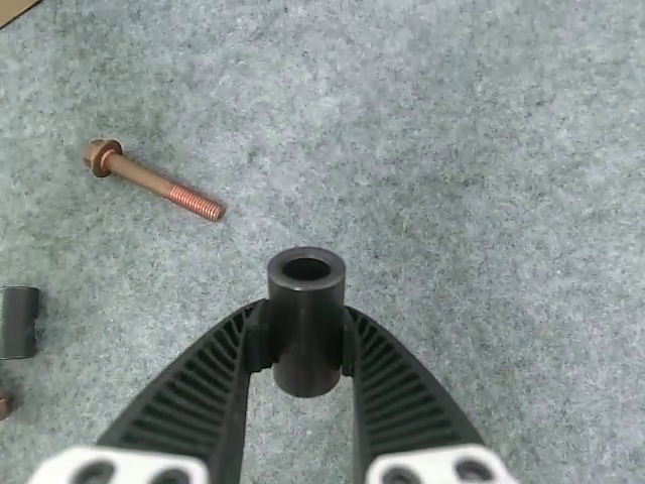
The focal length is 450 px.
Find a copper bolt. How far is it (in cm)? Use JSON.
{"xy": [151, 183], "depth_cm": 22.9}
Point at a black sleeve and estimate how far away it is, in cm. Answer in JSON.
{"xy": [305, 304], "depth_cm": 11.1}
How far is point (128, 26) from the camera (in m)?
0.258
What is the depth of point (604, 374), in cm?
20.6
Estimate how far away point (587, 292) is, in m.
0.213
